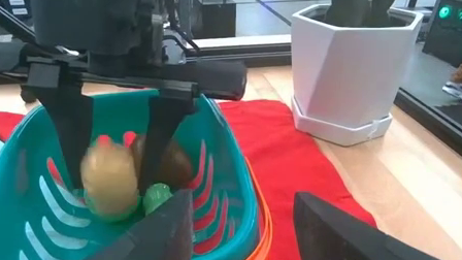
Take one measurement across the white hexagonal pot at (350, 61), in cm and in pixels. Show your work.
Physical size ≈ 12.4 cm
Edges: (293, 73), (402, 78)
Apparent size = √((402 − 293)² + (78 − 73)²) = 109 px
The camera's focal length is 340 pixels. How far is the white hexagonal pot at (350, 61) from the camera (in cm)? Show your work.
Depth = focal length × physical size ÷ apparent size = 340 × 12.4 ÷ 109 = 38.7 cm
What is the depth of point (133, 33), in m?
0.184
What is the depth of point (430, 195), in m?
0.340
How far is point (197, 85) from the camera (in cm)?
22.4
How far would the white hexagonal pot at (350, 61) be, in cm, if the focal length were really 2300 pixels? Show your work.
Depth = focal length × physical size ÷ apparent size = 2300 × 12.4 ÷ 109 = 261.7 cm
